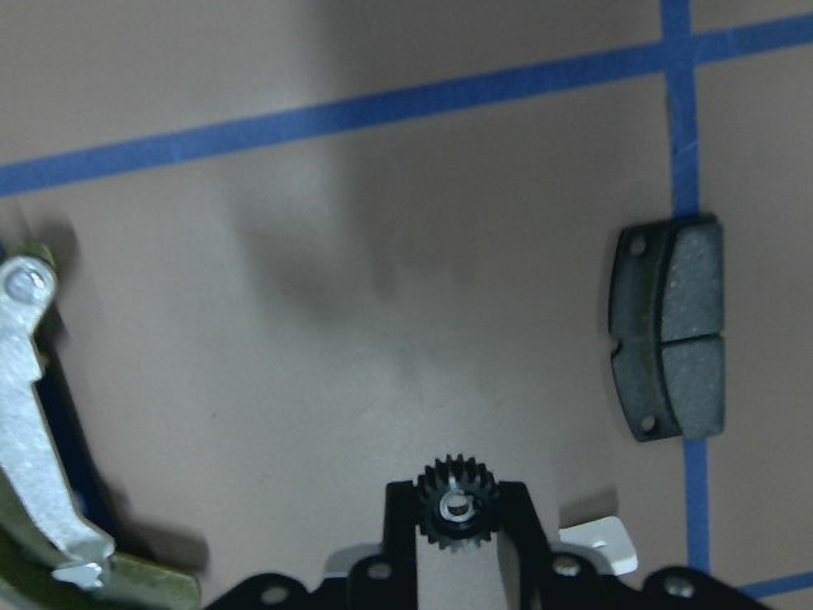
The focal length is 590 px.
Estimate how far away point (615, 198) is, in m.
0.206
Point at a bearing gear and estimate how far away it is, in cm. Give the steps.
Pixel: (459, 492)
Edge pixels: (457, 456), (457, 548)
Size in pixels = 548 - 456 = 92 px
True size ~ 2.2 cm
Distance from the camera = focal length * true size / size in pixels = 590 * 2.2 / 92 = 14.1 cm
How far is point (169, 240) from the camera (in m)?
0.198
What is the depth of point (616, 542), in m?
0.241
